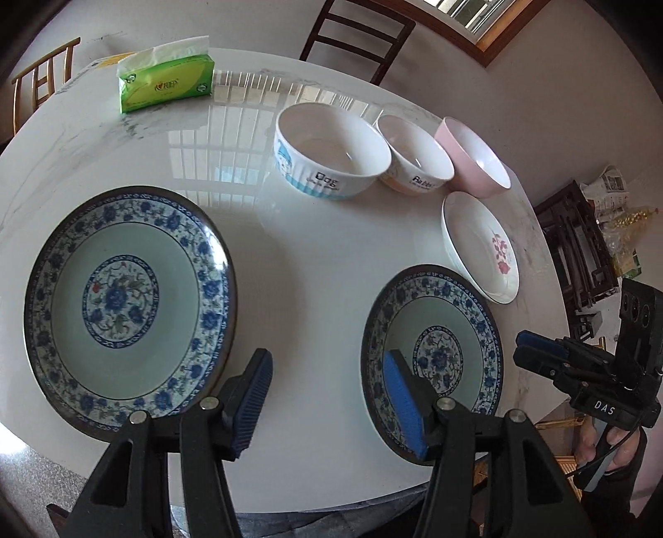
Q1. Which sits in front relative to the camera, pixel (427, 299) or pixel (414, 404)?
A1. pixel (414, 404)

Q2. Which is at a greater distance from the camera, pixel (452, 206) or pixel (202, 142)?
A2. pixel (452, 206)

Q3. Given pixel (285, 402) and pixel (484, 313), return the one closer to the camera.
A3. pixel (285, 402)

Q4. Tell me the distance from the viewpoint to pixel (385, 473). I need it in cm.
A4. 18

